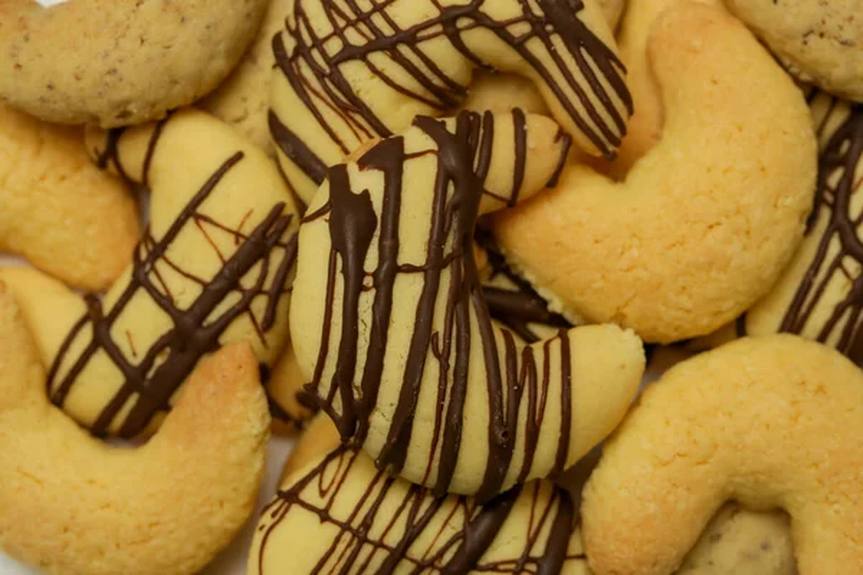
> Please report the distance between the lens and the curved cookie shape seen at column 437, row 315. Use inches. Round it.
9 inches
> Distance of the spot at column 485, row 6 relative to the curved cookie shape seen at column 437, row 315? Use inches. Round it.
2 inches
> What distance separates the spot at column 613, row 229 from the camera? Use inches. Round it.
10 inches
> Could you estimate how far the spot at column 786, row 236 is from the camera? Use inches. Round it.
10 inches
